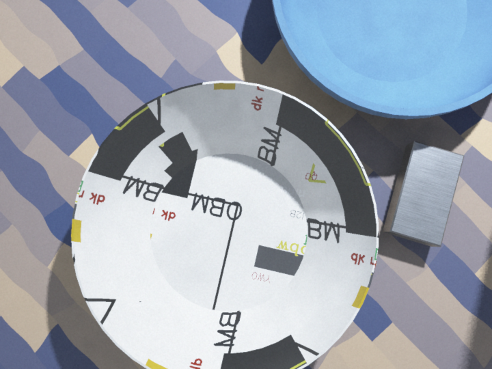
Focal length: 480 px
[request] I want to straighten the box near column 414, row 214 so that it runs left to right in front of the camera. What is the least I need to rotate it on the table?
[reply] about 73 degrees
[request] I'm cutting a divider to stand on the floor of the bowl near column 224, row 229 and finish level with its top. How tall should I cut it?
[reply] about 1.7 in
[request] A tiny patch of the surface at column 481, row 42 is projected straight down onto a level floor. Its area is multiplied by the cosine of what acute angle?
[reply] about 33 degrees
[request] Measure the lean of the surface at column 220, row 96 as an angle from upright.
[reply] about 30 degrees
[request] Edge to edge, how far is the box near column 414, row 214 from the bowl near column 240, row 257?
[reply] about 1.1 in
